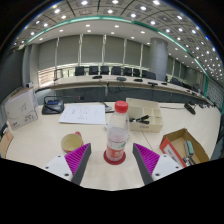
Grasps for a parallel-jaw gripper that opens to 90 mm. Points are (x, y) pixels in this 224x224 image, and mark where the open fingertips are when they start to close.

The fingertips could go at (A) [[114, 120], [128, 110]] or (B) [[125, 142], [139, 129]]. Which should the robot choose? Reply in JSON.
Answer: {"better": "A", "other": "slips"}

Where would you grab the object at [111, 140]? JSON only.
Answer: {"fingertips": [[106, 118], [135, 115]]}

